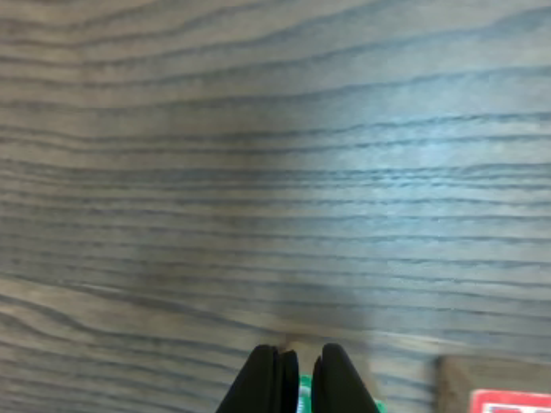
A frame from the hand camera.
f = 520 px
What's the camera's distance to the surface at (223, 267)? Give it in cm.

17.6 cm or so.

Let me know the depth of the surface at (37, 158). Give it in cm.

Its depth is about 17.7 cm.

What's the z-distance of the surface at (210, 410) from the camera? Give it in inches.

It's 7.0 in away.

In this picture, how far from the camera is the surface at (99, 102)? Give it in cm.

I'd say 17.6 cm.

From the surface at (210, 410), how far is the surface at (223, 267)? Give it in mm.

roughly 49 mm

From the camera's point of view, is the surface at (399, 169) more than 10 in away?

no

